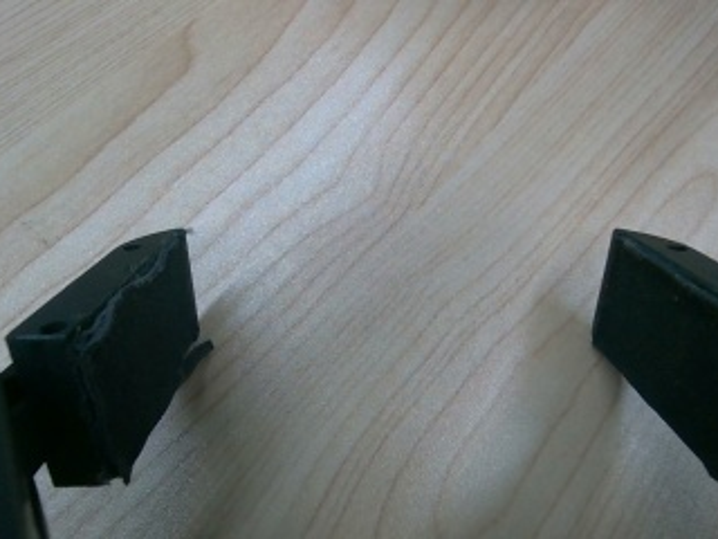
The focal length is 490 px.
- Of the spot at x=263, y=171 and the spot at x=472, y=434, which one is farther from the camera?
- The spot at x=263, y=171.
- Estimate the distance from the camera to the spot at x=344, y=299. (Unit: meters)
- 0.103 m.
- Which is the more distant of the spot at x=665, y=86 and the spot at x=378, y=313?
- The spot at x=665, y=86.
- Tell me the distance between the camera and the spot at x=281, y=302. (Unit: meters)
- 0.103 m.
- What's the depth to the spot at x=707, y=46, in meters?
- 0.134 m.
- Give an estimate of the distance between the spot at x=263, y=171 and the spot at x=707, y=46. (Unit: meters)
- 0.127 m.
